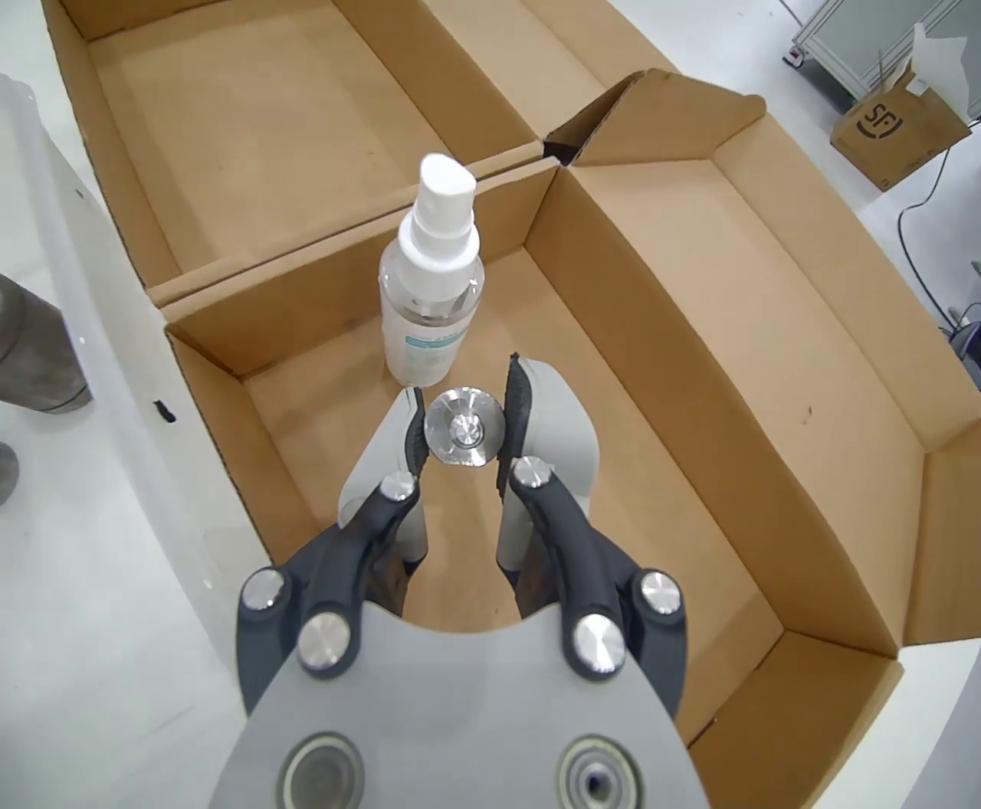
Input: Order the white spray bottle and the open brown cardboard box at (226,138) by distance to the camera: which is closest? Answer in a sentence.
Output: For the white spray bottle versus the open brown cardboard box at (226,138), closer to the camera is the white spray bottle.
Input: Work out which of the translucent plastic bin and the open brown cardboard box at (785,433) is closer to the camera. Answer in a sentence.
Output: Between the open brown cardboard box at (785,433) and the translucent plastic bin, the nearer to the camera turns out to be the translucent plastic bin.
